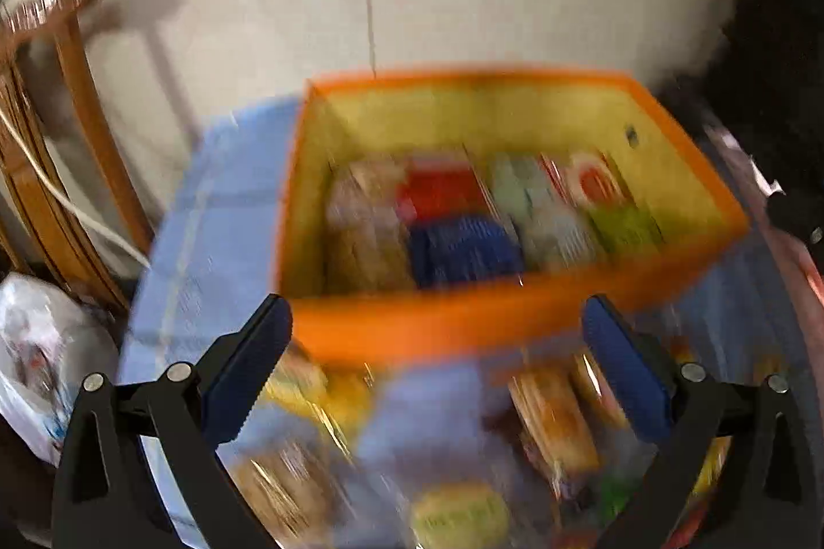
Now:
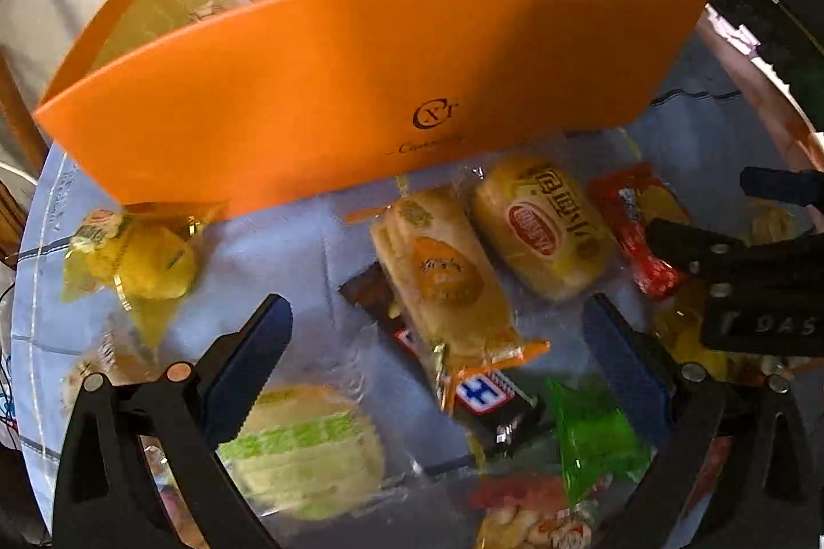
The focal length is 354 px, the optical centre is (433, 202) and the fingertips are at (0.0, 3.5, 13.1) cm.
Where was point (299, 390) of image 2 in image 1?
[455, 485]
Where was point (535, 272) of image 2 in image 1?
[609, 417]
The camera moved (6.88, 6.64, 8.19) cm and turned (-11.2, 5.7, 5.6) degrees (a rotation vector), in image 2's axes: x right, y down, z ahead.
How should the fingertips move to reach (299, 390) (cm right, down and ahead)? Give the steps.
Match in image 1: (455, 485)
Lens distortion: too large to triangulate
Depth: about 12.2 cm
Right of the camera: about -5.4 cm
Down from the camera: about 7.6 cm
Offset = (right, down, depth) - fingertips = (-5.4, 7.6, 12.2) - (0.0, 3.5, 13.1) = (-5.4, 4.1, -0.9) cm
Between the fingers? no
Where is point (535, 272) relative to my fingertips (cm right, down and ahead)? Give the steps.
Match in image 1: (609, 417)
Lens distortion: too large to triangulate
Depth: about 13.5 cm
Right of the camera: about 4.1 cm
Down from the camera: about 2.8 cm
Offset = (right, down, depth) - fingertips = (4.1, 2.8, 13.5) - (0.0, 3.5, 13.1) = (4.1, -0.7, 0.4) cm
Between the fingers? maybe
